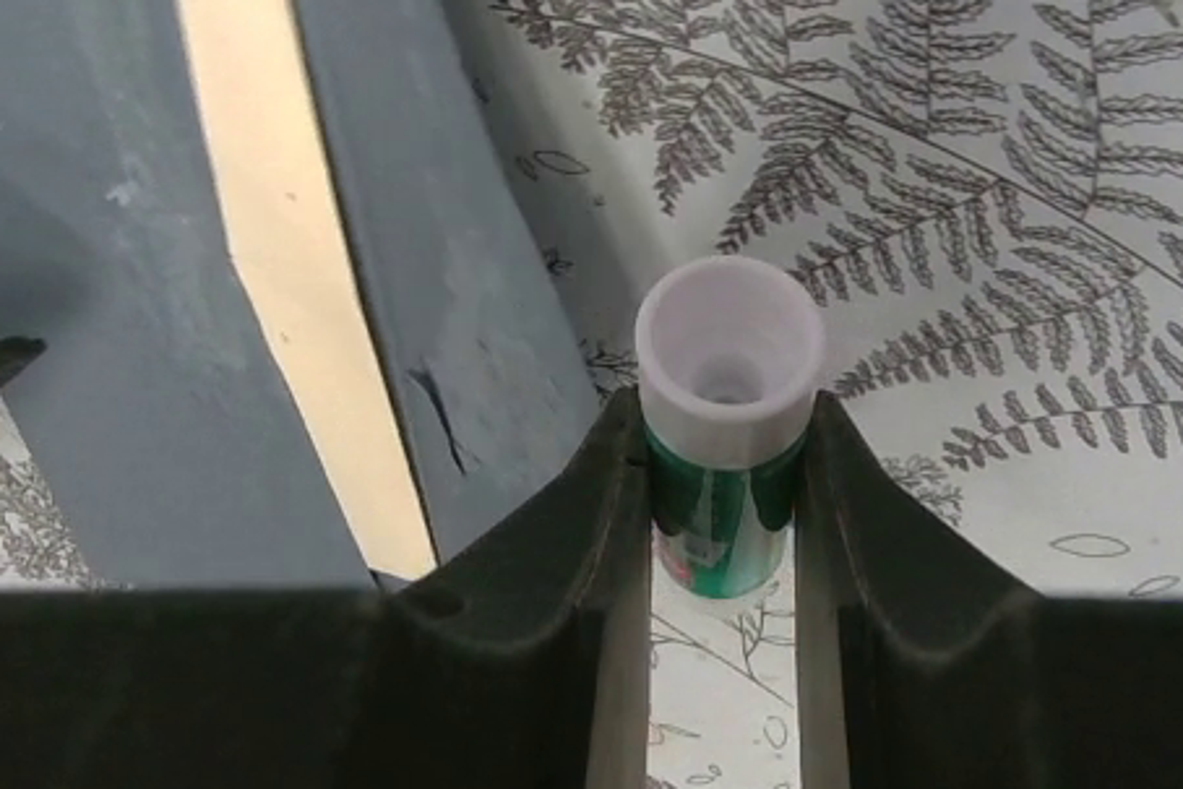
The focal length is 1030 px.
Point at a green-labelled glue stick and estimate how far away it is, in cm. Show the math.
Location: (728, 332)
Edges: (647, 427), (806, 427)
Size in pixels = 806 - 647 = 159 px
Physical size ~ 1.7 cm
Depth = focal length * physical size / size in pixels = 1030 * 1.7 / 159 = 11.0 cm
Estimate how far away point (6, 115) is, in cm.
18.9
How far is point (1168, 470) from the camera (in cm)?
16.2
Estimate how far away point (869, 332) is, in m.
0.163
